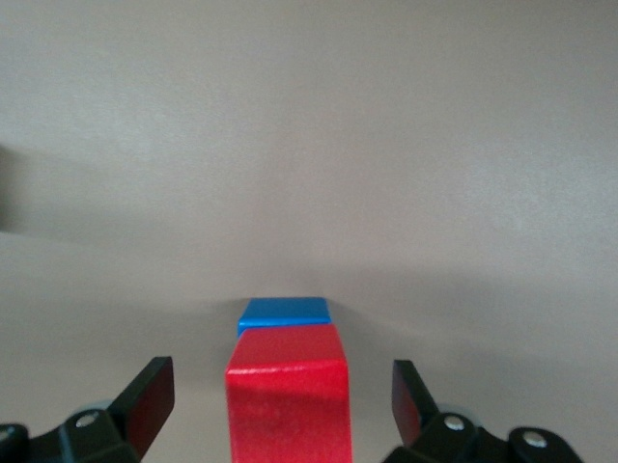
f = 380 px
Q: Relative to the gripper, where exactly is the red block: left/right, above/below, ahead/behind?
A: Right: 0.1 cm / down: 0.3 cm / back: 2.0 cm.
